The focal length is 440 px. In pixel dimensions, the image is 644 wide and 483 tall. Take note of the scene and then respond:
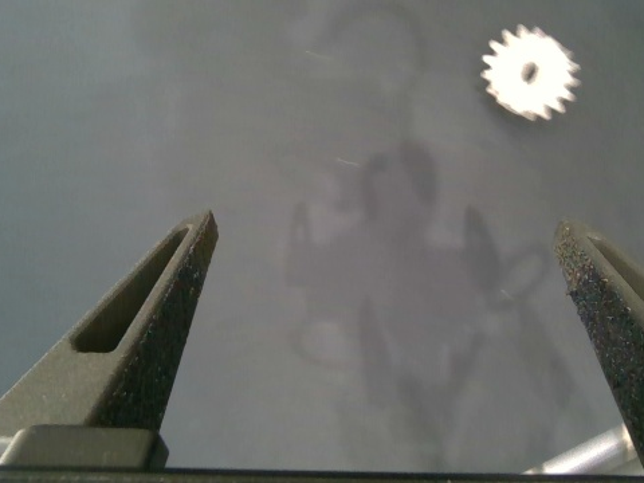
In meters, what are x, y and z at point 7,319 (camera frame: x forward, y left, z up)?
(0.314, 0.218, -0.055)

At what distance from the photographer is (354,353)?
0.962 ft

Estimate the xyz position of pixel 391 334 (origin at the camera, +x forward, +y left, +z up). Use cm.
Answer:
(28.8, -4.6, -6.2)

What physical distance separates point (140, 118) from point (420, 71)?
0.572 feet

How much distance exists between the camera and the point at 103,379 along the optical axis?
0.074 metres

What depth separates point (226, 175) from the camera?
279 mm

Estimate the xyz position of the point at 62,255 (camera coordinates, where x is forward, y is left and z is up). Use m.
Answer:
(0.300, 0.173, -0.009)

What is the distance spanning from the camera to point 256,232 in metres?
0.284

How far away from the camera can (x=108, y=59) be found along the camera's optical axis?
272 millimetres

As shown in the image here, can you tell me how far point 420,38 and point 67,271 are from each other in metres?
0.272

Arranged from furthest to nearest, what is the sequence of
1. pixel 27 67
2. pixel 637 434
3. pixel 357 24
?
pixel 27 67
pixel 357 24
pixel 637 434

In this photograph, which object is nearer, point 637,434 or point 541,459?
point 637,434

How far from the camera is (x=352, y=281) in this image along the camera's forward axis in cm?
28.4

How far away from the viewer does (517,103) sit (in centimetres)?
22.8

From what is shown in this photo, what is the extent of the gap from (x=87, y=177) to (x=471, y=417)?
30.1 cm

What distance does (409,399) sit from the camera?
295mm

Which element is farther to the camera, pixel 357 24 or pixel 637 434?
pixel 357 24

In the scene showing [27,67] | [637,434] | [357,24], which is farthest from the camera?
[27,67]

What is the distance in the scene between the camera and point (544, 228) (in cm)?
26.2

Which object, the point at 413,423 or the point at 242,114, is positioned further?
the point at 413,423

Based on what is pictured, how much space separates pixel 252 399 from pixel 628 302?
26.8cm

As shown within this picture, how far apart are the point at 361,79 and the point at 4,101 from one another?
22.5cm

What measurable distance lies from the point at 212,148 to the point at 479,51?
170 millimetres
